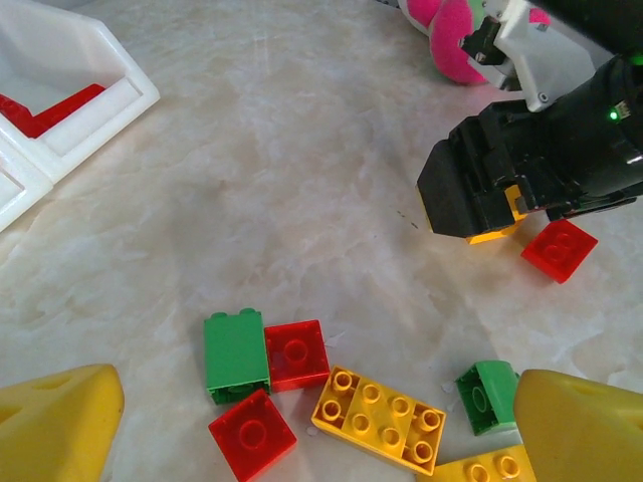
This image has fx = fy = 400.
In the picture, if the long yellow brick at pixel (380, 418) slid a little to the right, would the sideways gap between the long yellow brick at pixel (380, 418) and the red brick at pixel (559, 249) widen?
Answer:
no
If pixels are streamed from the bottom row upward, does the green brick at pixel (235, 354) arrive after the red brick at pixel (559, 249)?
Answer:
no
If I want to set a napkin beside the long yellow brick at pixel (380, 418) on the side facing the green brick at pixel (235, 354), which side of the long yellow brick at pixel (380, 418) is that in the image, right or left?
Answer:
left
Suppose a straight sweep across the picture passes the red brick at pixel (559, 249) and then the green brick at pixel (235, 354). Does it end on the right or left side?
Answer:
left
